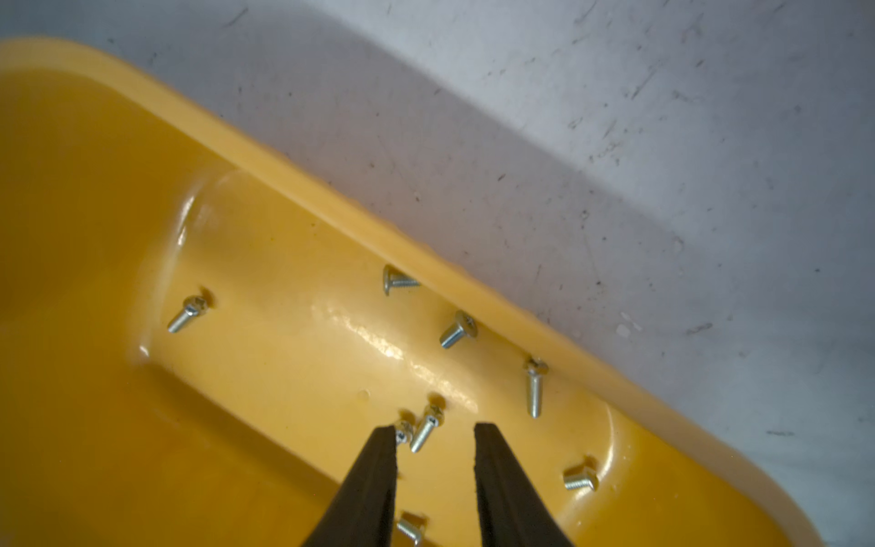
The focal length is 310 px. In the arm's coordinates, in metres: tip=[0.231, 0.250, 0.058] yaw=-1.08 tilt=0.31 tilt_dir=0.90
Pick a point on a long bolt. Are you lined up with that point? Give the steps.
Long bolt: pixel (433, 418)
Spot straight below the gripper: (446, 370)
Gap right in the picture ≈ -0.005 m
Gap up in the picture ≈ -0.021 m
Picture right, in the arm's axes = (cos(yaw), sin(yaw)) = (cos(-1.08), sin(-1.08)) = (0.471, -0.882)
Picture up, in the arm's axes = (-sin(yaw), cos(yaw)) = (0.882, 0.471)
Move = gap right · picture right + gap up · picture up = -0.005 · (0.471, -0.882) + (-0.021) · (0.882, 0.471) = (-0.021, -0.005) m
Target = tip + move = (0.231, 0.250) + (-0.021, -0.005) = (0.210, 0.245) m
Length of the move = √((-0.021)² + (-0.005)²) = 0.022 m
Lined up (within 0.02 m)? 0.022 ≥ 0.02, so no
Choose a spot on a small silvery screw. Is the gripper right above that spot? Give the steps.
Small silvery screw: pixel (536, 382)
Spot straight below the gripper: (446, 370)
Gap right in the picture ≈ 0.038 m
Gap up in the picture ≈ 0.000 m
Picture right, in the arm's axes = (cos(yaw), sin(yaw)) = (cos(-1.08), sin(-1.08)) = (0.471, -0.882)
Picture up, in the arm's axes = (-sin(yaw), cos(yaw)) = (0.882, 0.471)
Move = gap right · picture right + gap up · picture up = 0.038 · (0.471, -0.882) + 0.000 · (0.882, 0.471) = (0.018, -0.034) m
Target = tip + move = (0.231, 0.250) + (0.018, -0.034) = (0.249, 0.216) m
Length of the move = √(0.018² + (-0.034)²) = 0.038 m
Lined up (within 0.02 m)? 0.038 ≥ 0.02, so no
